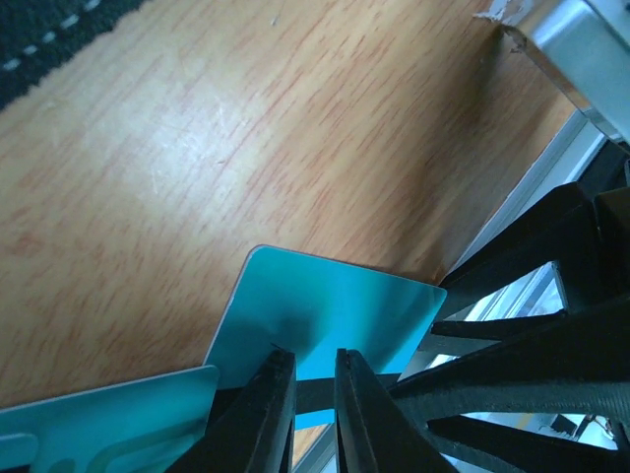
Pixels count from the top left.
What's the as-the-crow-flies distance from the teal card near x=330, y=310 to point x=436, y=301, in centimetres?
Around 5.5 centimetres

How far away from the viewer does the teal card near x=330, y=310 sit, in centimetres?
Around 10.2 centimetres

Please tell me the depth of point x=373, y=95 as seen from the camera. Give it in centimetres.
Around 8.1 centimetres

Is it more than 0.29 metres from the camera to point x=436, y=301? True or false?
False

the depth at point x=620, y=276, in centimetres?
Around 11.5 centimetres

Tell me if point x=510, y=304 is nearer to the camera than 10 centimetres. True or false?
False

